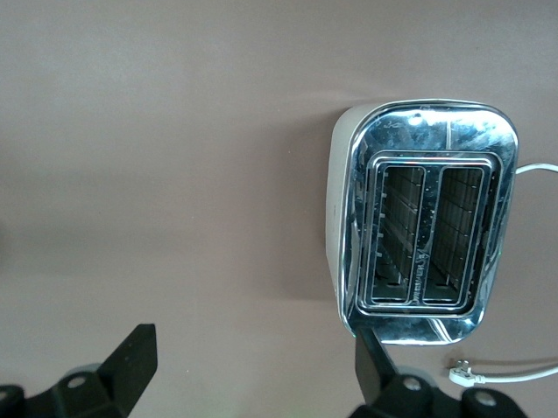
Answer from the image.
The spot at pixel (x=323, y=154) is at a depth of 48.1 cm.
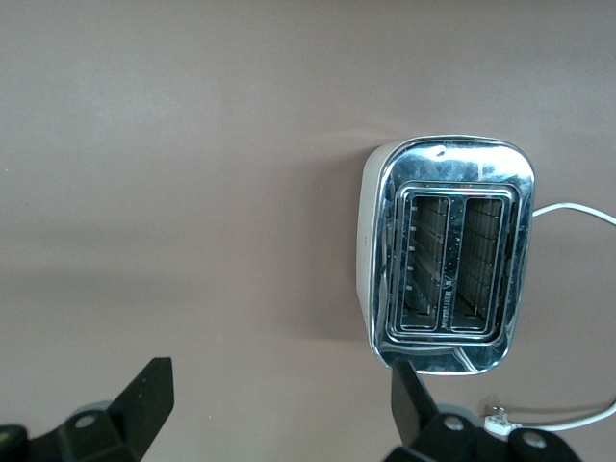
The toaster at (x=516, y=217) is at a depth of 35.8 cm.
